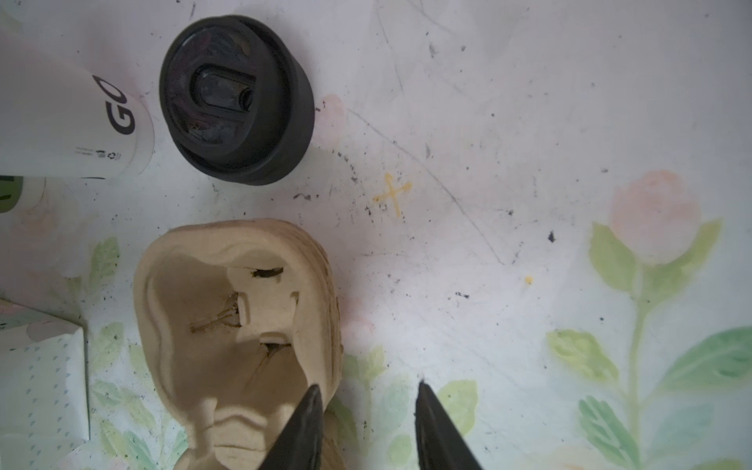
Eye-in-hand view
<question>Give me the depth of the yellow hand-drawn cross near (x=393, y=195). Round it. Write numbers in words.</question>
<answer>seventeen centimetres</answer>
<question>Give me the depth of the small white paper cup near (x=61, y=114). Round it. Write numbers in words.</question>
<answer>fifteen centimetres</answer>
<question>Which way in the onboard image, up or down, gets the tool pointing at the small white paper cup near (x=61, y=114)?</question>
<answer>up</answer>
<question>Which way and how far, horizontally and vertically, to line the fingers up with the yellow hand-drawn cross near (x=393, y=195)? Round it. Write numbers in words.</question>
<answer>right by two centimetres / up by four centimetres</answer>
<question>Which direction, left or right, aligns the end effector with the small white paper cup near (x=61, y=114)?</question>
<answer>left</answer>
